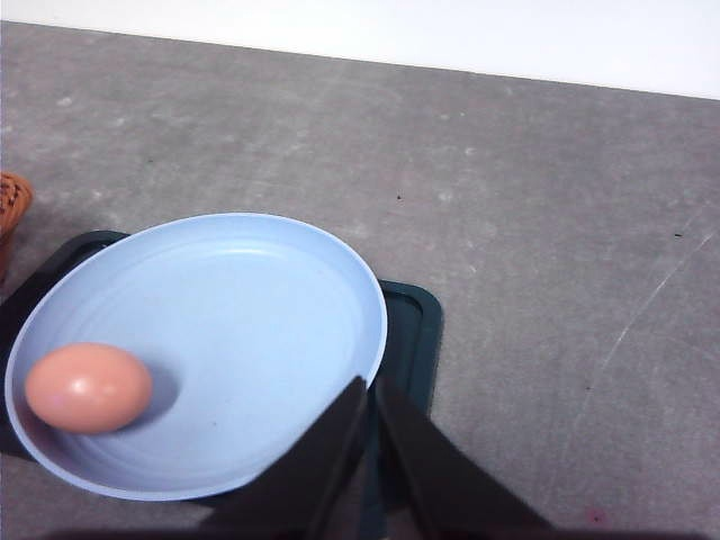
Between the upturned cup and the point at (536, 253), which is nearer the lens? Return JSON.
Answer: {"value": null}
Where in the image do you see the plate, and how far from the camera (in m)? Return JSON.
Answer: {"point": [249, 326], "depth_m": 0.308}
